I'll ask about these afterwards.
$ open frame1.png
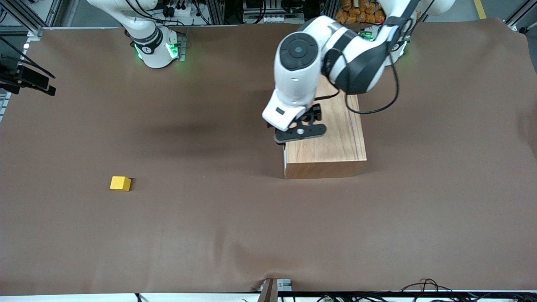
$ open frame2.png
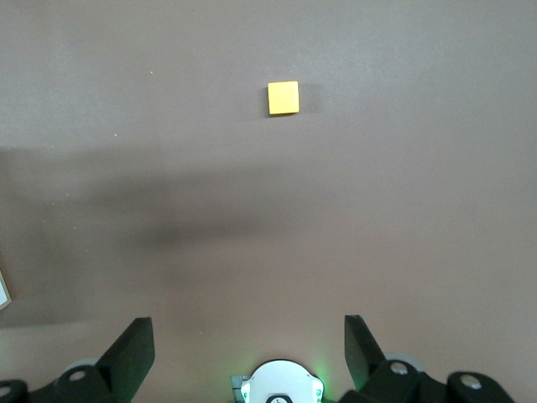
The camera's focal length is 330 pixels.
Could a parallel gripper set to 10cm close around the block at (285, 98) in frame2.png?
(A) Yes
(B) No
A
